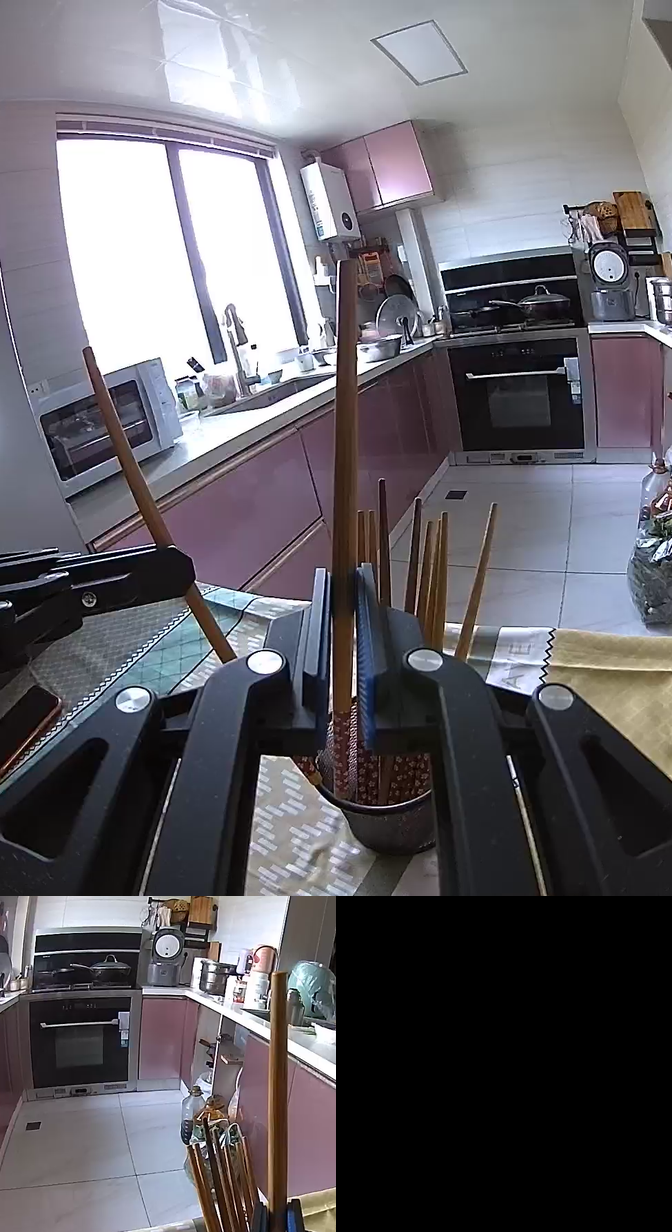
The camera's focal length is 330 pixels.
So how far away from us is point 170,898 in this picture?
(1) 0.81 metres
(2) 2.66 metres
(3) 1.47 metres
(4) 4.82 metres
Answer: 2
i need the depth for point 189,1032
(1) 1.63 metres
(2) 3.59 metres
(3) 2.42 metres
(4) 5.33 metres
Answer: 3
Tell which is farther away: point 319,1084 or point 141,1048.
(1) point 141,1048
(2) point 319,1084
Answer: 1
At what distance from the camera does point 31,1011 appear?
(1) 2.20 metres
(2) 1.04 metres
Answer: 1
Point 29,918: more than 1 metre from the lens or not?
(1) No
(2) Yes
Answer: 2
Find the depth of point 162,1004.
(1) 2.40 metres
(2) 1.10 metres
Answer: 1
